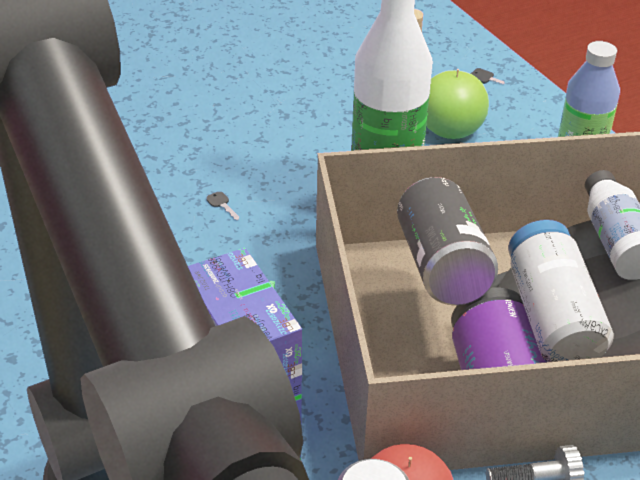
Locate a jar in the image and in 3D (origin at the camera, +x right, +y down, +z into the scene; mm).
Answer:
(558, 293), at (197, 44, 897)

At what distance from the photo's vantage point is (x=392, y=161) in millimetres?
1073

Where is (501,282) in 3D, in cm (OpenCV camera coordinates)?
(17.9, 4.2, 107.1)

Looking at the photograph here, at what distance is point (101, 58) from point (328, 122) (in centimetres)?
70.4

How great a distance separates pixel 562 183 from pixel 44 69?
26.26 inches

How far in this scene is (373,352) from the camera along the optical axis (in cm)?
102.1

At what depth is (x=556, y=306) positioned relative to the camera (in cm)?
89.0

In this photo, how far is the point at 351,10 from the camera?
151.5 cm

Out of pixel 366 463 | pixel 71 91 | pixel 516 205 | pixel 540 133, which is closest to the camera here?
pixel 71 91

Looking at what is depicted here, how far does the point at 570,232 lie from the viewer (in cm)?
109.1

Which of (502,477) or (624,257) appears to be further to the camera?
(624,257)

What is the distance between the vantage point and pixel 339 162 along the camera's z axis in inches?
41.91

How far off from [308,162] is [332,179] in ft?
0.572

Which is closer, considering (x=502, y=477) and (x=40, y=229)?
(x=40, y=229)

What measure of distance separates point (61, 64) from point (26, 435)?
45.5 cm

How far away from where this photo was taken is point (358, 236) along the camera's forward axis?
3.712ft

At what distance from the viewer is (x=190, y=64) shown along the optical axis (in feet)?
4.597

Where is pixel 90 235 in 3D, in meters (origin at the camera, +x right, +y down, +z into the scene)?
(-0.117, -0.002, 0.554)
